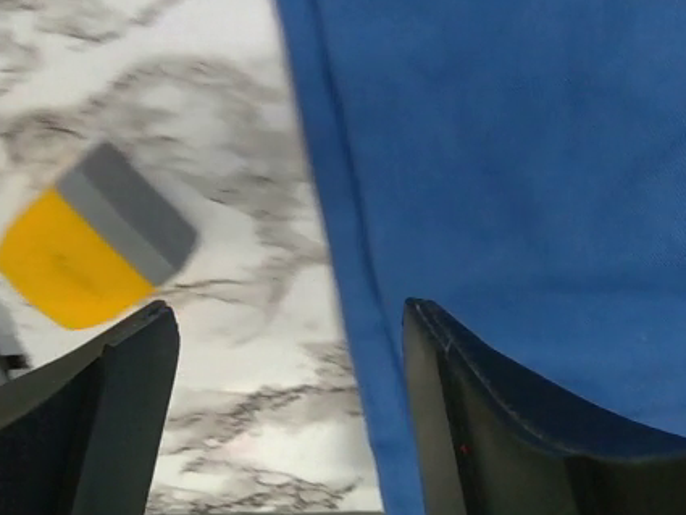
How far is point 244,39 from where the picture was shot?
16.6 centimetres

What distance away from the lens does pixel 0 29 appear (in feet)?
0.558

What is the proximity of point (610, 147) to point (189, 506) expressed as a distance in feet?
0.717

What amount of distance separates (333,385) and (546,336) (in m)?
0.075

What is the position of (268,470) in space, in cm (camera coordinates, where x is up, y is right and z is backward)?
(-8.5, -3.0, -25.5)

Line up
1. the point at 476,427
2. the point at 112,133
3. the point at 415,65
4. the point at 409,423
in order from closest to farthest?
the point at 476,427 < the point at 415,65 < the point at 112,133 < the point at 409,423

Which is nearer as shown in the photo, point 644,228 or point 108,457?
point 108,457

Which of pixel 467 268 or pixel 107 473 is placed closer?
pixel 107 473

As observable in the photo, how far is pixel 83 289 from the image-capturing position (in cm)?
18.7

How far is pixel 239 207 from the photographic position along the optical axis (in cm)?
19.4

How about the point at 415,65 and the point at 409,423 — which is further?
the point at 409,423

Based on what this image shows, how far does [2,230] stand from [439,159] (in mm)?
144

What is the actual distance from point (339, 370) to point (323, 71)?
10.6 centimetres

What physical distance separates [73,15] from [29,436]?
0.437 ft

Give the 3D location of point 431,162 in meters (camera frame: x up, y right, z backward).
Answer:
(0.026, 0.024, -0.176)

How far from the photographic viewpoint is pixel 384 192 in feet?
0.598

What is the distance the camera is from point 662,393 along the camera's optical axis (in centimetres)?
20.8

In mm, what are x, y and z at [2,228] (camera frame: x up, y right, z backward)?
(10, -113, -205)

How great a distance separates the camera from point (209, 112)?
0.585 ft

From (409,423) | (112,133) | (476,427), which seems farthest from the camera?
(409,423)

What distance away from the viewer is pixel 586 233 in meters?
0.182

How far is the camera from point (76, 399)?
87 mm

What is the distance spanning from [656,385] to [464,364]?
135 millimetres
